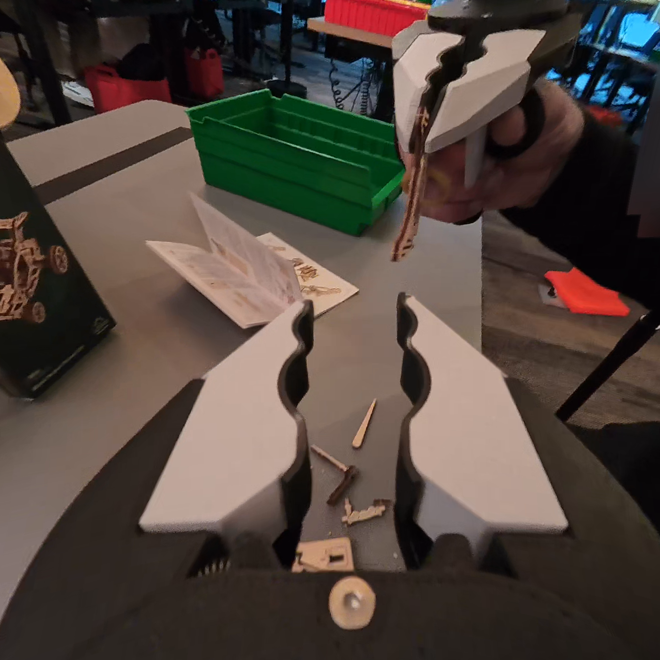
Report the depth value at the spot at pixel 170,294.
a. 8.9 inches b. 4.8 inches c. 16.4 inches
c
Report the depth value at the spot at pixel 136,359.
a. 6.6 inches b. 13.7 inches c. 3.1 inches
b
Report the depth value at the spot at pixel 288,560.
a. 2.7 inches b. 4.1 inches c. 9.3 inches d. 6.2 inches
c
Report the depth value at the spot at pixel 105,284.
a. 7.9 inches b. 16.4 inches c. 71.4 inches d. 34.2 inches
b
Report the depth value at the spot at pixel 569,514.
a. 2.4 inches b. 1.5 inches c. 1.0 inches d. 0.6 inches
a
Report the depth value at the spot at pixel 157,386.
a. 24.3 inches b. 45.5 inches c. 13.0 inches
c
